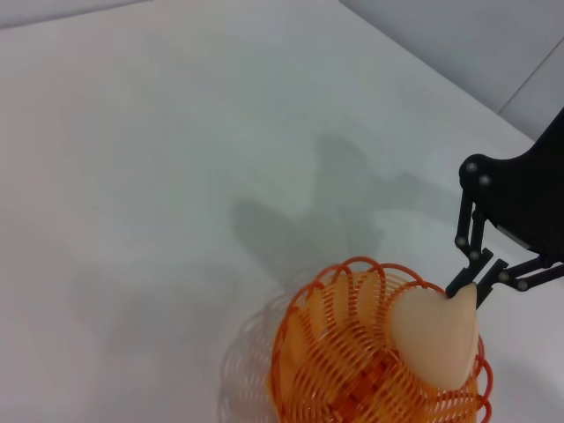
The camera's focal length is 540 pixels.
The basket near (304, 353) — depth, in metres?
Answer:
0.322
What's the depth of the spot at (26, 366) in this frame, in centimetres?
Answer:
27.3
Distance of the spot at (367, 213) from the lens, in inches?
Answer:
19.2
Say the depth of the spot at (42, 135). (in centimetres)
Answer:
38.3
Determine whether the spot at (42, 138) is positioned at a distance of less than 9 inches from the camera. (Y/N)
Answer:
N
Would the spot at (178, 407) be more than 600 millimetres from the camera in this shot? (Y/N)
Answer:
N
